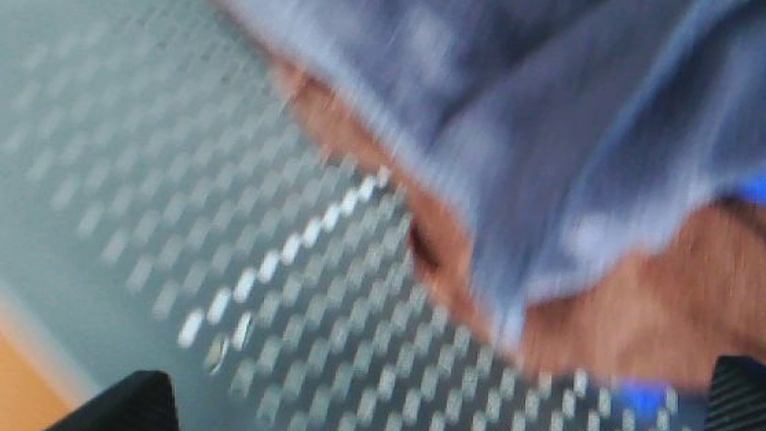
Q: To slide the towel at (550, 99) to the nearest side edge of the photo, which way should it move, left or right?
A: Right.
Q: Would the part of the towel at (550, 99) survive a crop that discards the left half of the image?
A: Yes.
